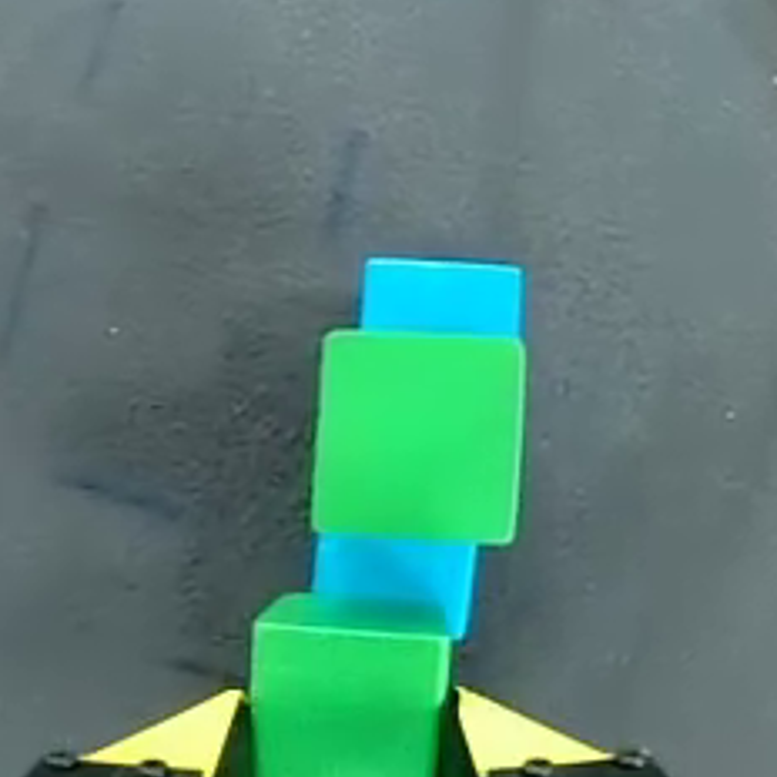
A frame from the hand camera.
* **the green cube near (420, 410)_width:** 3.0 centimeters
